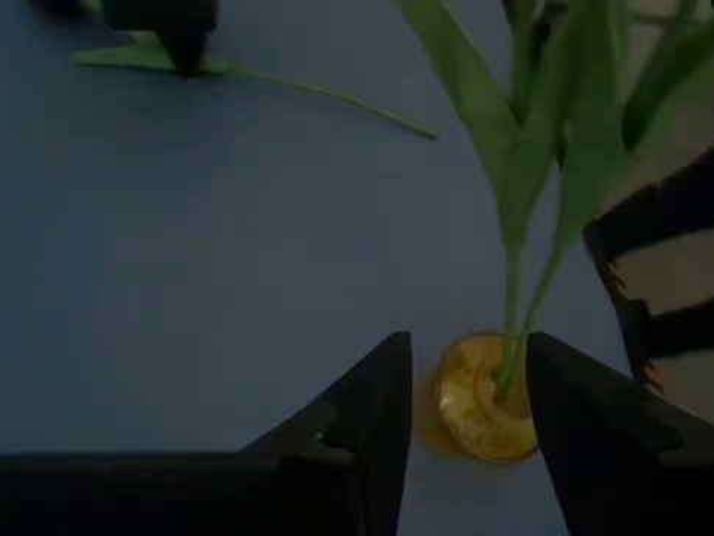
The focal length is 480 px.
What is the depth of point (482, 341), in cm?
28.5
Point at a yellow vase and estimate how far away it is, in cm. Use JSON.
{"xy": [481, 402], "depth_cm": 25.5}
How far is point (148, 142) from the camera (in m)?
0.342
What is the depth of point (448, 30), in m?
0.129
